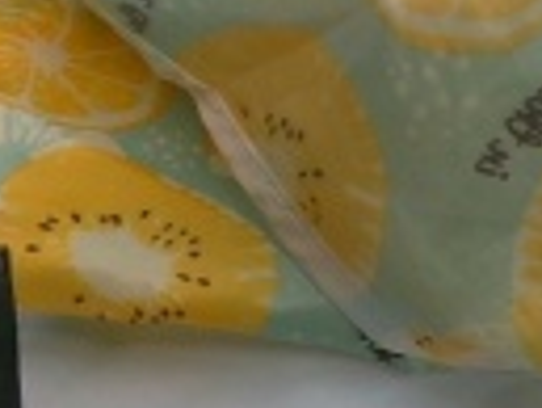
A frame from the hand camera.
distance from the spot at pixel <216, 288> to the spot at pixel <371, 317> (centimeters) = 3
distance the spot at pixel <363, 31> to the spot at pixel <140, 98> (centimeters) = 5
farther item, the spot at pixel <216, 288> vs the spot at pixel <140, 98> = spot at pixel <140, 98>
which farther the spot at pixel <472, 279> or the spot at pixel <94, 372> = spot at pixel <94, 372>
